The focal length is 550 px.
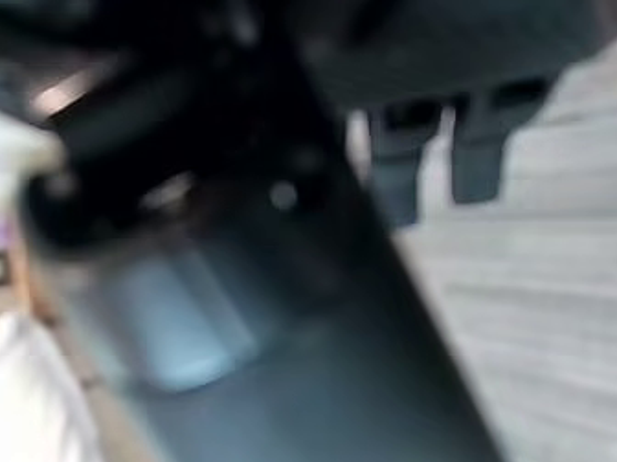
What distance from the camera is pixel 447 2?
0.07m

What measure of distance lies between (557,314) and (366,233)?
78.0 centimetres

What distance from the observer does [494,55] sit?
0.08 metres

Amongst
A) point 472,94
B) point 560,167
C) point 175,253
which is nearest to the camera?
point 175,253

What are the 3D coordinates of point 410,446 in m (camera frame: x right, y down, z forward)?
(0.012, 0.025, 0.065)

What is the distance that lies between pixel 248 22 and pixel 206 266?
0.087 feet

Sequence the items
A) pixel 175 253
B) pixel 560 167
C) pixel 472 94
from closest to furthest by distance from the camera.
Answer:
pixel 175 253 < pixel 472 94 < pixel 560 167

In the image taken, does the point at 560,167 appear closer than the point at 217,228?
No

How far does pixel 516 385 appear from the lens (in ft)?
2.68

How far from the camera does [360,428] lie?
0.205 feet

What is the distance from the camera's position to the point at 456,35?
0.254 ft

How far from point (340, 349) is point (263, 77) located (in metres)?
0.03

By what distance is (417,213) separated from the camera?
0.17m

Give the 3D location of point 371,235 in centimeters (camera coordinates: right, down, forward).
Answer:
(0.7, 0.1, 6.3)

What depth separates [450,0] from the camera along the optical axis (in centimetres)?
6.9

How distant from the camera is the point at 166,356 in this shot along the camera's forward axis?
0.06 meters

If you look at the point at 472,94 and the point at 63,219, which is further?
the point at 472,94

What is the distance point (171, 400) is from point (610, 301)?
2.493ft

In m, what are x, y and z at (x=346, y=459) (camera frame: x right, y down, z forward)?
(0.004, 0.026, 0.063)

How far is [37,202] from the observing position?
0.188 ft

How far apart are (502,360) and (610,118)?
0.36 meters

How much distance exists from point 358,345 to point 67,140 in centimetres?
3.9

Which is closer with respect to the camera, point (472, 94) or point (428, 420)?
point (428, 420)
